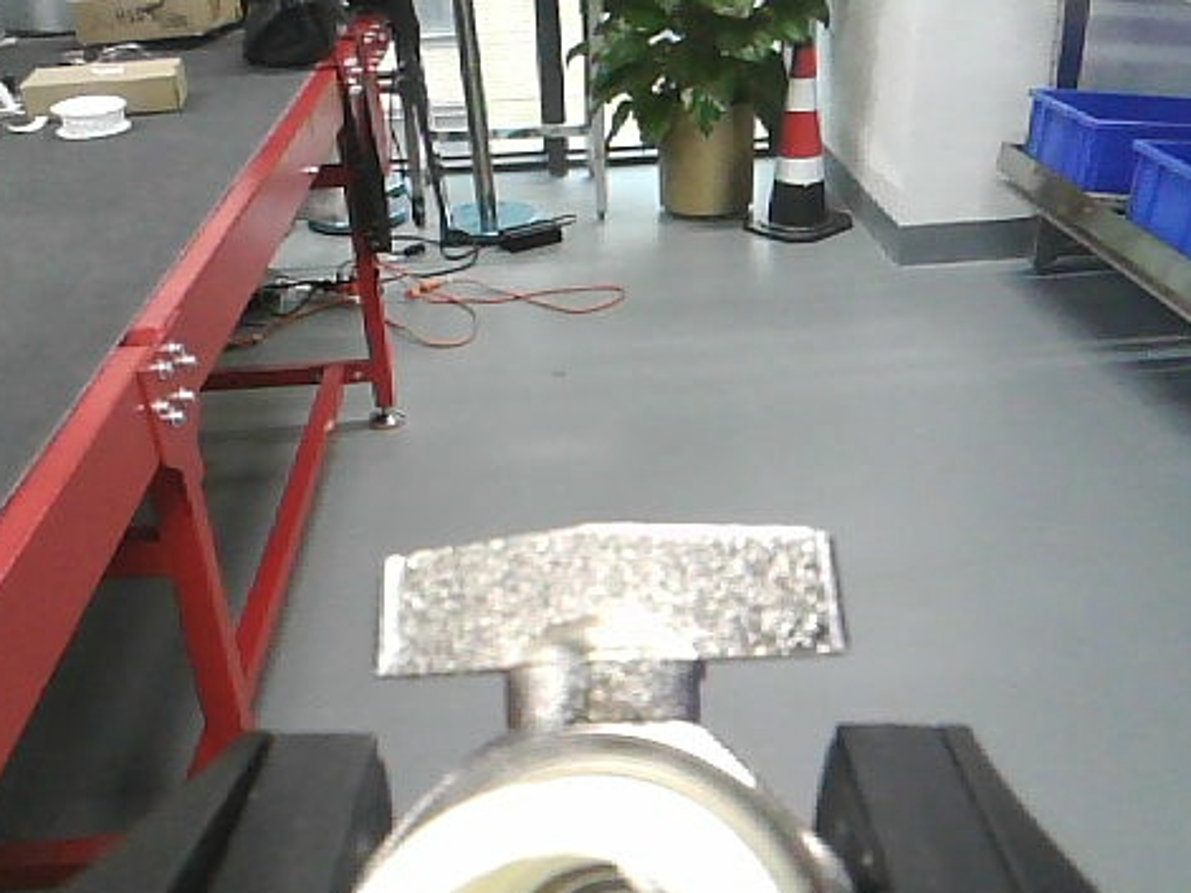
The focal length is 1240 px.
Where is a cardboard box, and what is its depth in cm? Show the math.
Location: (147, 82)
Edges: (21, 88), (185, 85)
Size in the image = √((185 − 21)² + (88 − 85)²) = 164 px
Actual size ≈ 25.1 cm
Distance = focal length × actual size / size in the image = 1240 × 25.1 / 164 = 189.8 cm
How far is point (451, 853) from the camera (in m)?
0.097
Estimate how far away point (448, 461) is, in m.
2.419
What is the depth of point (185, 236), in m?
1.380
